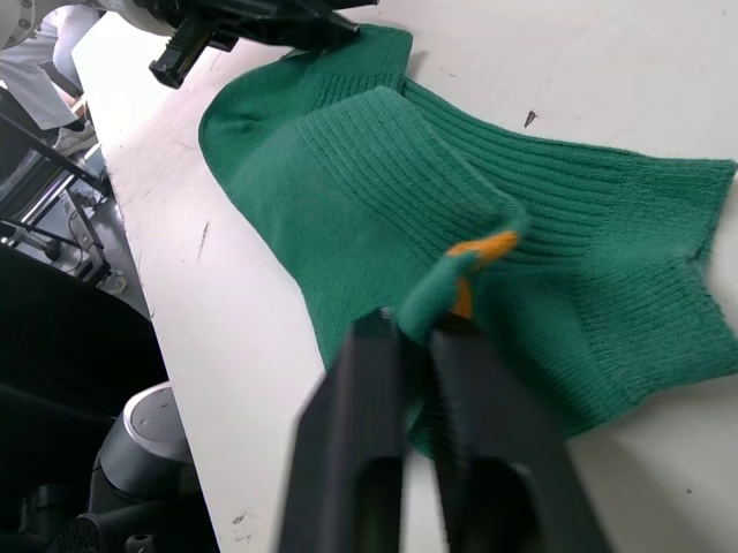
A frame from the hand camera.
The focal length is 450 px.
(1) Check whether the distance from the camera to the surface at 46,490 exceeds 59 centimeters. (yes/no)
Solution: no
